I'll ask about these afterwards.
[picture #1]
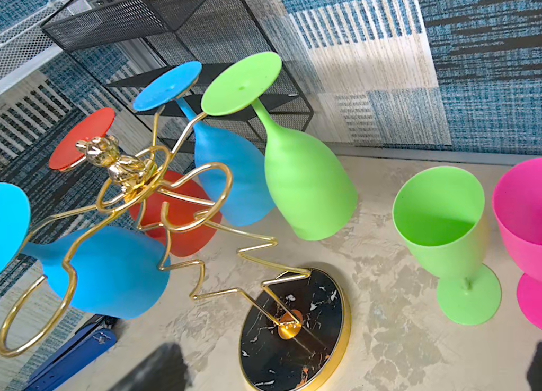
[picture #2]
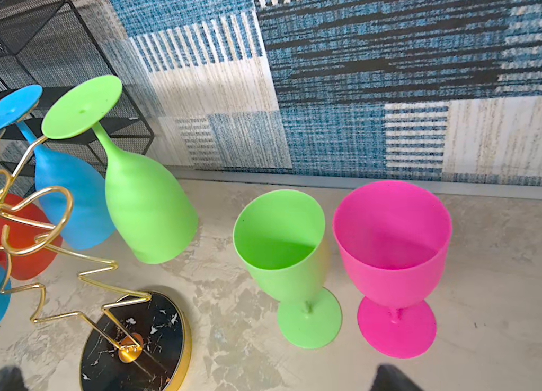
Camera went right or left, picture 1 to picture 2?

right

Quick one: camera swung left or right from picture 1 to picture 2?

right

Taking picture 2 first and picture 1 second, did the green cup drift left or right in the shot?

right

